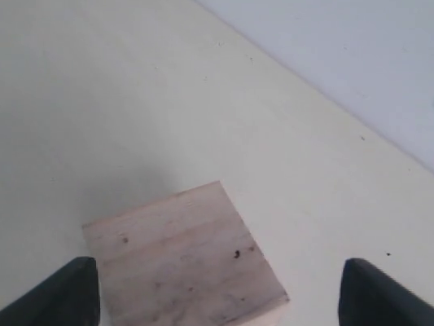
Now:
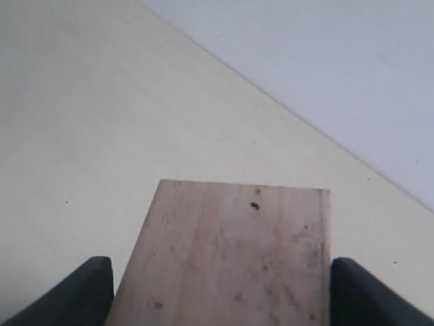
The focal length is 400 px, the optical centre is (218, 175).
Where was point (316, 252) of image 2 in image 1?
moved
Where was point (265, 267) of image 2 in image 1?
moved
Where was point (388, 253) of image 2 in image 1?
[378, 239]
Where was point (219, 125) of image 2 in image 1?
[160, 54]
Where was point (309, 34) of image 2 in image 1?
out of view
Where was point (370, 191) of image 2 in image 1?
[361, 152]
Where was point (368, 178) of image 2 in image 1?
[361, 137]
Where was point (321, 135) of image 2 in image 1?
[300, 81]
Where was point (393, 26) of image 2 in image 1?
out of view
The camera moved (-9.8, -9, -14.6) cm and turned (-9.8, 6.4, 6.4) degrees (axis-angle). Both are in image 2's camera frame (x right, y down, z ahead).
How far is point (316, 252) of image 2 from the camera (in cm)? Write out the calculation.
Same point in image 1: it moved, so can't triangulate
Depth by eye ≈ 11.6 cm
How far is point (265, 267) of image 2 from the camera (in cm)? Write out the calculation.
Same point in image 1: it moved, so can't triangulate
Depth by eye ≈ 11.6 cm
